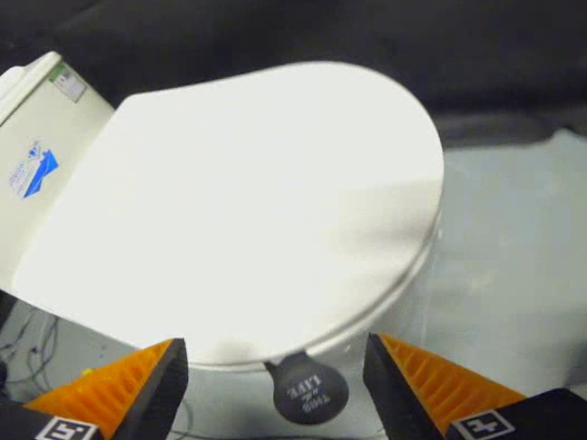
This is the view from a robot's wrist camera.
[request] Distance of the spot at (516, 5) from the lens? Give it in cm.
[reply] Roughly 42.6 cm.
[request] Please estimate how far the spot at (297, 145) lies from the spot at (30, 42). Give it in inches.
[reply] Roughly 32.6 in.
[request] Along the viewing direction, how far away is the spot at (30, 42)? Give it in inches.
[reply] Roughly 24.2 in.
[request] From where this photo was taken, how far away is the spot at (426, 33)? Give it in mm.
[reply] Roughly 535 mm.
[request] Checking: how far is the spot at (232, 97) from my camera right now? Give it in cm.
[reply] Roughly 37.2 cm.
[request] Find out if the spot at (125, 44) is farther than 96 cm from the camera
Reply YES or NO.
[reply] NO.
